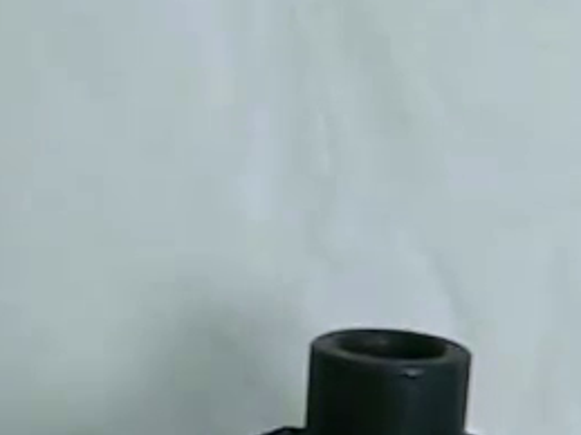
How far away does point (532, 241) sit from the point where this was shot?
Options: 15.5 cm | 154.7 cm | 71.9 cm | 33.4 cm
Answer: 15.5 cm
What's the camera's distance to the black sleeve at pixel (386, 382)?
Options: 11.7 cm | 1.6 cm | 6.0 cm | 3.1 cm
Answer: 11.7 cm
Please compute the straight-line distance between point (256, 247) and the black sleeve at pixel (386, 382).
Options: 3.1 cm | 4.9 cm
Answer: 4.9 cm
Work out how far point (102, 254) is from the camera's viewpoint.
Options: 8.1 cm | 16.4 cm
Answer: 16.4 cm
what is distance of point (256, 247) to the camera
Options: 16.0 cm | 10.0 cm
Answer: 16.0 cm
